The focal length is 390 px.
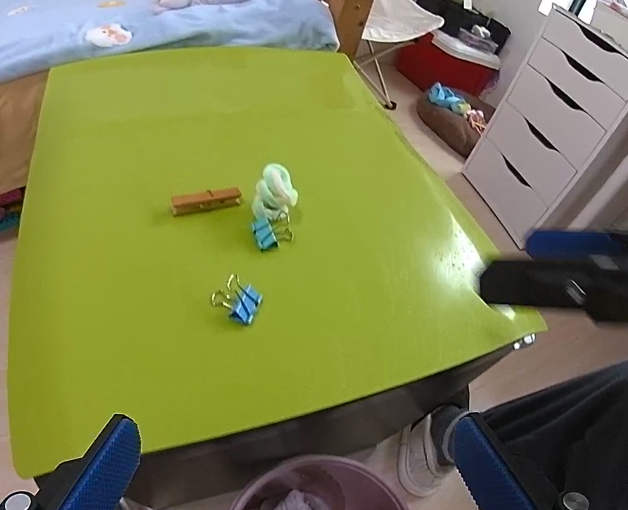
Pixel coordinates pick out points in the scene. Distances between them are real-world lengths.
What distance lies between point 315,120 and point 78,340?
367 mm

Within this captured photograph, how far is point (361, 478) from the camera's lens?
38.5cm

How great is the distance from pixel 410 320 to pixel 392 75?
5.649ft

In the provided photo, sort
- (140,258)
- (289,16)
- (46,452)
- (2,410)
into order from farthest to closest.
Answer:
(289,16)
(2,410)
(140,258)
(46,452)

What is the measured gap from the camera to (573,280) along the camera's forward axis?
0.102 metres

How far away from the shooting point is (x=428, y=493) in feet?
1.782

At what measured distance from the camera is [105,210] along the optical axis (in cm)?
30.0

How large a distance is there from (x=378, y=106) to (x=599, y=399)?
0.478m

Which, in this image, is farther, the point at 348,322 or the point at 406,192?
the point at 406,192

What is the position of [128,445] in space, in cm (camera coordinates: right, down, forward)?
(-5.2, 5.2, 9.1)

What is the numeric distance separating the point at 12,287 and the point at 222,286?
184 millimetres

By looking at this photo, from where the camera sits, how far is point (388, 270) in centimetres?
33.0

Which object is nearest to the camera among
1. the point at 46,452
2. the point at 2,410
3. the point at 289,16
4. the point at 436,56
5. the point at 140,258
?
the point at 46,452

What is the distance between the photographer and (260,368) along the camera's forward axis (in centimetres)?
24.3

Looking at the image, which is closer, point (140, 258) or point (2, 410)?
point (140, 258)

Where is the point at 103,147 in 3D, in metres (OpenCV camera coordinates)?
(-0.214, -0.119, 0.353)

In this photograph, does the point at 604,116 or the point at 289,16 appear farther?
the point at 604,116

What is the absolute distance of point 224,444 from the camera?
22.9 centimetres

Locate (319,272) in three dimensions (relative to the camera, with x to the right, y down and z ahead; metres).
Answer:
(0.004, 0.013, 0.309)

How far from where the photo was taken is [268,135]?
0.422 meters

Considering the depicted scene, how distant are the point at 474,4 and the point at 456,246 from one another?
1.885m

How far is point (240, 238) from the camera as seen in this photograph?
12.28 inches

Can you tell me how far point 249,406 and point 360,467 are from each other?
220 millimetres
